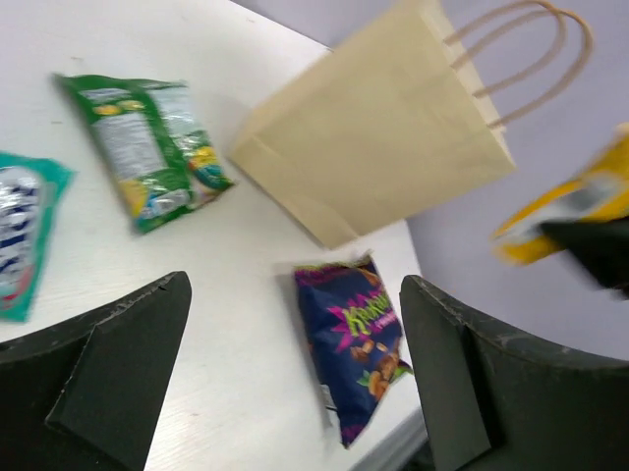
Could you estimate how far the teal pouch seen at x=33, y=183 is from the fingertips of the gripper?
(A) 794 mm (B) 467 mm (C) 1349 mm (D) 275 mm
(D) 275 mm
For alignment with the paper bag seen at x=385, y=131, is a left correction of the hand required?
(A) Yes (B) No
(B) No
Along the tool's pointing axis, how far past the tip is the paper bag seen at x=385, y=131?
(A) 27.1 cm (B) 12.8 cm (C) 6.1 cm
(A) 27.1 cm
